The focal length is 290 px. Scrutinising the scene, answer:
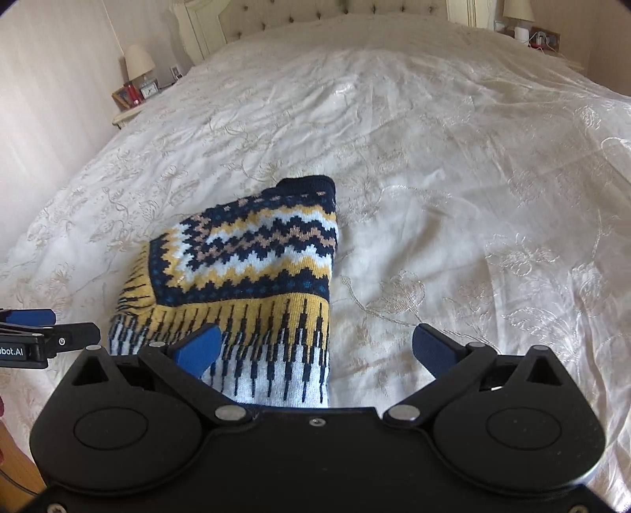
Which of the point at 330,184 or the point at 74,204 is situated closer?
the point at 330,184

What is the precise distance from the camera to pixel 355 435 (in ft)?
0.17

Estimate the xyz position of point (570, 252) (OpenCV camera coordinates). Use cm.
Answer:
(25.2, -0.9, 21.7)

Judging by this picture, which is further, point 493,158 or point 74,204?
point 74,204

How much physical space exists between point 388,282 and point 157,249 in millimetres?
221

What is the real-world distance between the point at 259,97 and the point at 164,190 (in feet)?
1.16

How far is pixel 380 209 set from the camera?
300mm

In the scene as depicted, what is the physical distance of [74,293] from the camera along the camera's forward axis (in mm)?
299

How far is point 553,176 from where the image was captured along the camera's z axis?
0.28m

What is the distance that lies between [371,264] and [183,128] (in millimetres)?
572

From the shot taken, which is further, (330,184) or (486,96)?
(486,96)

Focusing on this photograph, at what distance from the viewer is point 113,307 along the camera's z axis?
27.9cm

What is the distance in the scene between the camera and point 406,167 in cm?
33.9

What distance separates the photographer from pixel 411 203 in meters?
0.30

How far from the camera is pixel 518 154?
322 millimetres

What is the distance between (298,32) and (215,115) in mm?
756

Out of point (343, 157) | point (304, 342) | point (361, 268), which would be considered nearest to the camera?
point (304, 342)

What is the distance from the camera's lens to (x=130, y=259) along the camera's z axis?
32.4 centimetres

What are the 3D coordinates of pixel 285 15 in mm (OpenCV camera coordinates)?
(-173, -1186, 1037)

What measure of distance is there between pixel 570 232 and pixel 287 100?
563 millimetres

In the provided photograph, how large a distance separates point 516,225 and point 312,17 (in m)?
1.40

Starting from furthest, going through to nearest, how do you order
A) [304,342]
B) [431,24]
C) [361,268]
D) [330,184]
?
[431,24] → [330,184] → [361,268] → [304,342]

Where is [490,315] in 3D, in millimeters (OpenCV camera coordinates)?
(134, 43, 203)
